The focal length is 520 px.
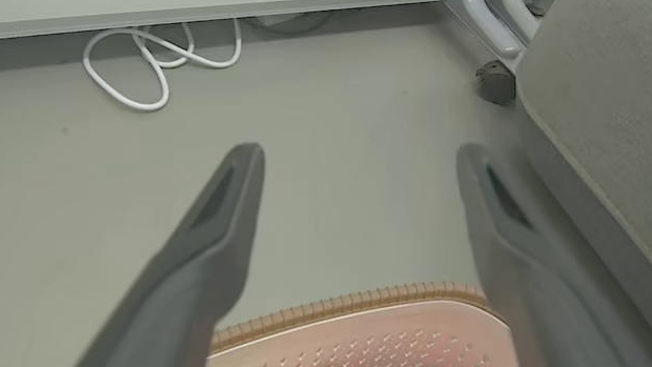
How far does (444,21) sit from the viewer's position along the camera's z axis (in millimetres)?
829

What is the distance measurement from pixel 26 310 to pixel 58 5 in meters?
0.32

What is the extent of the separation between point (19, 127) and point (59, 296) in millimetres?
217

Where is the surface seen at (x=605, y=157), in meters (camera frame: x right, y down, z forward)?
(0.257, -0.023, 0.450)

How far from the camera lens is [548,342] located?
2.50 inches

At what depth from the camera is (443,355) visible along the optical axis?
388 millimetres

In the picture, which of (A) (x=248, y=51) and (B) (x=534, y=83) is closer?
(B) (x=534, y=83)

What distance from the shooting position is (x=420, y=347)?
386 mm

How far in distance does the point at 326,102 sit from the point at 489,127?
0.745 ft

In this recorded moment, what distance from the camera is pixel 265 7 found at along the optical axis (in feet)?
2.18

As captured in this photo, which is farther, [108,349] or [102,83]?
[102,83]

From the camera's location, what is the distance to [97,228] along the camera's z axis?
0.53m

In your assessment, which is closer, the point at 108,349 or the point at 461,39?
the point at 108,349

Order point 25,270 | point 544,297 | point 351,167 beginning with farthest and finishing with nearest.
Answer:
point 351,167 → point 25,270 → point 544,297

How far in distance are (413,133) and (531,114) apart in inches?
6.57

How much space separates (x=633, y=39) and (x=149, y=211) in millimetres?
482

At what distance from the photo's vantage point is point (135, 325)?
0.07 metres

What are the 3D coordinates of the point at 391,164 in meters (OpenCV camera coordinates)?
(0.082, -0.023, 0.624)

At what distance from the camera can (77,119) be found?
0.60m

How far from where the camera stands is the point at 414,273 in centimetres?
53.7

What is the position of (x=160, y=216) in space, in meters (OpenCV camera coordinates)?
(-0.164, 0.031, 0.541)

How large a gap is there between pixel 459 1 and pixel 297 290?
1.650ft

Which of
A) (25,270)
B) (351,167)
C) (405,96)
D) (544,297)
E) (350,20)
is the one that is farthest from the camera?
(350,20)
